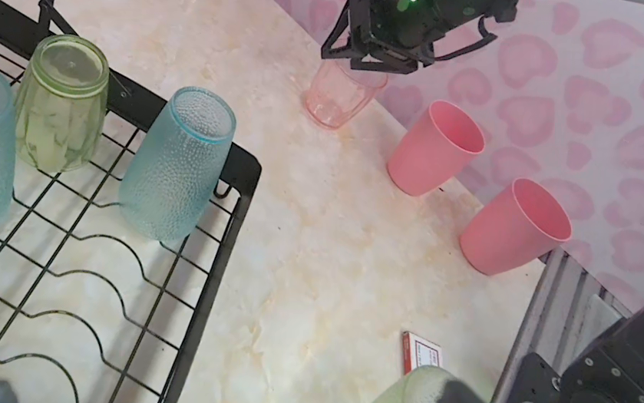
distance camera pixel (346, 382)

around 513 millimetres

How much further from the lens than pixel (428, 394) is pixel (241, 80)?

around 243 millimetres

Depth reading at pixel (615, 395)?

around 484 millimetres

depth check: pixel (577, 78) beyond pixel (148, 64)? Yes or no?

yes

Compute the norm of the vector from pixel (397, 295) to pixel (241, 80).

around 309 millimetres

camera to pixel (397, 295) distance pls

around 606 millimetres

